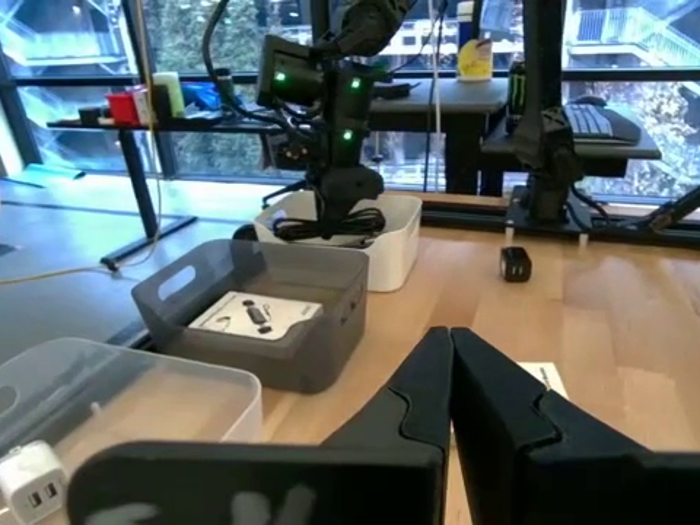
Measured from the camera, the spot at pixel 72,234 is 3.5 m away.
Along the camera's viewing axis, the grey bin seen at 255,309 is 0.5 m out.
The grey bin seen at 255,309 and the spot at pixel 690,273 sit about 0.5 m from each other.
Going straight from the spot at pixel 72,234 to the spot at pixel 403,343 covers 3.6 m.
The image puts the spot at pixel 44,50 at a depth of 4.2 m.
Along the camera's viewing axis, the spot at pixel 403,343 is 0.5 m out.
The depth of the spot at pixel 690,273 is 0.6 m.
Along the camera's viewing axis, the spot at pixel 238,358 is 0.4 m out.
